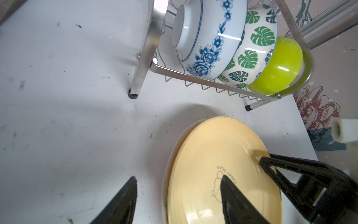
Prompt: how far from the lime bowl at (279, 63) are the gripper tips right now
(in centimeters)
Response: 25.1

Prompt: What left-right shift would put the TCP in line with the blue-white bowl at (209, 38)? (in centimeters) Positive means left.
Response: -3.6

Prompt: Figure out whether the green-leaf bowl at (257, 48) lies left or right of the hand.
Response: right

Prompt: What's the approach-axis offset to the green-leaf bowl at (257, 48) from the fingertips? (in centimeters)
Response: 11.6

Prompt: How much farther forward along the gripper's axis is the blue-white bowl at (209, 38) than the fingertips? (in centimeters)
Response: 9.5

